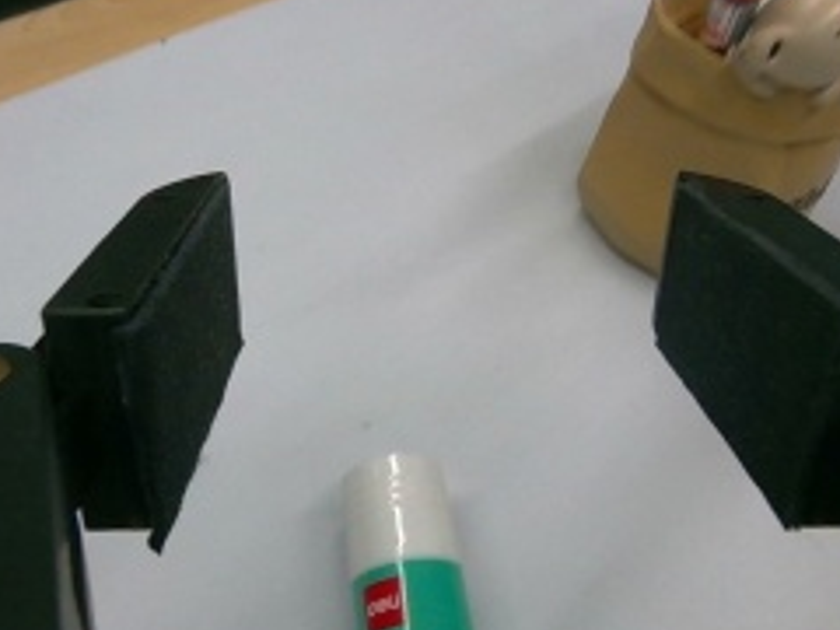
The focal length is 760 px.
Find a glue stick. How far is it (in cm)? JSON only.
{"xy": [428, 603], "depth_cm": 15.9}
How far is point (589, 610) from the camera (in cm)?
18.1
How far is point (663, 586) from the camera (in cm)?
18.5
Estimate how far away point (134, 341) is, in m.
0.07
